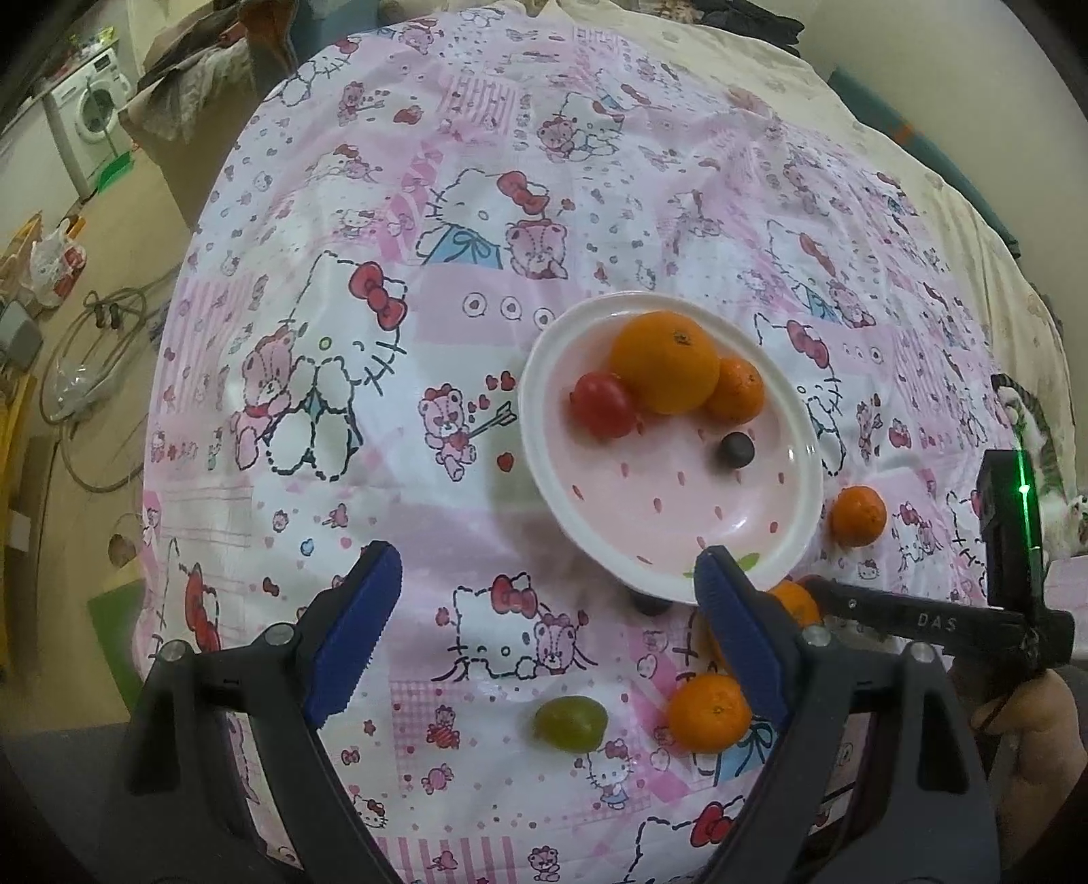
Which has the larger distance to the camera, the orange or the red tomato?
The red tomato
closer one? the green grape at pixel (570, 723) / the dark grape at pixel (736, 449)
The green grape
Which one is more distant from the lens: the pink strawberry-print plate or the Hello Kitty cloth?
The pink strawberry-print plate
